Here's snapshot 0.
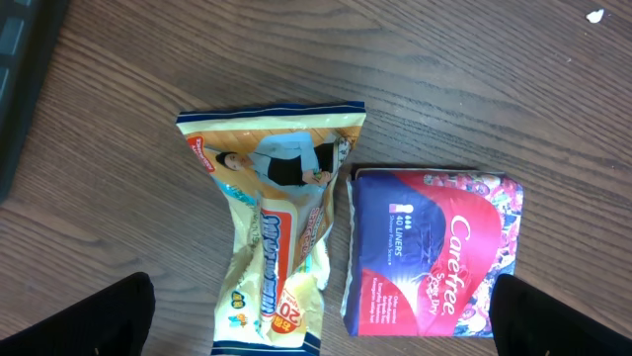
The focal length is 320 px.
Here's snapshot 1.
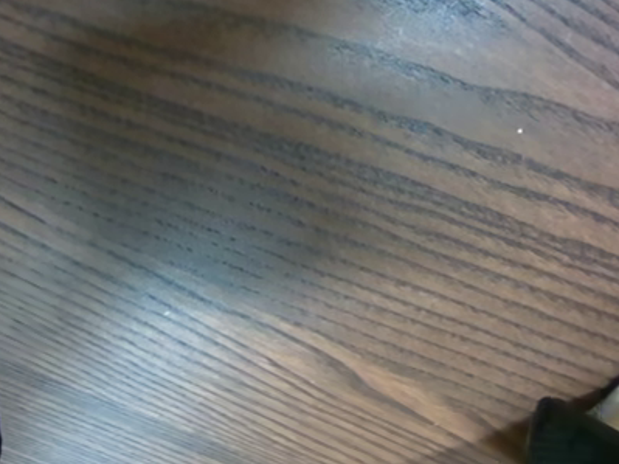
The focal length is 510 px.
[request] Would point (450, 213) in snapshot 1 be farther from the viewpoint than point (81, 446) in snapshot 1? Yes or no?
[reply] no
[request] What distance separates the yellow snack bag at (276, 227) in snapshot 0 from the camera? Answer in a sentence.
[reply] The camera is separated from the yellow snack bag at (276, 227) in snapshot 0 by 21.0 centimetres.
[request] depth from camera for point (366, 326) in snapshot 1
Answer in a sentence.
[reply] Point (366, 326) in snapshot 1 is at a depth of 19.4 centimetres.
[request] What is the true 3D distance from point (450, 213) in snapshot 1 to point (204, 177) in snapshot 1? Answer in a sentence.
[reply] Going straight from point (450, 213) in snapshot 1 to point (204, 177) in snapshot 1 covers 8.4 centimetres.
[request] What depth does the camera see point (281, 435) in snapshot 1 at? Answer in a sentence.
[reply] The depth of point (281, 435) in snapshot 1 is 21.7 centimetres.
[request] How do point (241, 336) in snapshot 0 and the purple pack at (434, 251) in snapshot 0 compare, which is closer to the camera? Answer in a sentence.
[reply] Looking at point (241, 336) in snapshot 0 and the purple pack at (434, 251) in snapshot 0, what sits nearer the lens is the purple pack at (434, 251) in snapshot 0.
